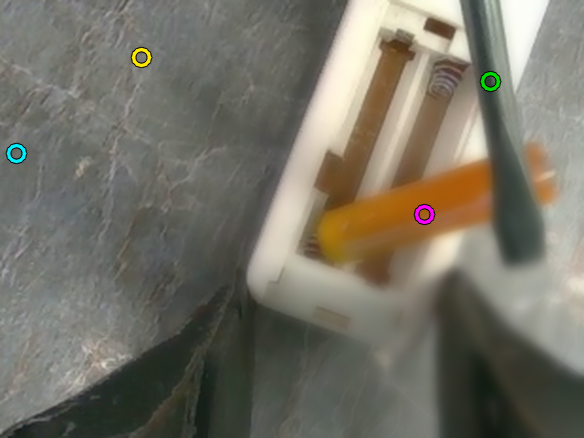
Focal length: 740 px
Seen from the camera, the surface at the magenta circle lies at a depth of 12.6 centimetres.
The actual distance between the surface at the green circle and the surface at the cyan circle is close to 10.0 centimetres.
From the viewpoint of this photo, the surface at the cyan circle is 15.0 centimetres away.
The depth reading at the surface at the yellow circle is 15.1 centimetres.
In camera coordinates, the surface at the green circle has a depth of 8.8 centimetres.
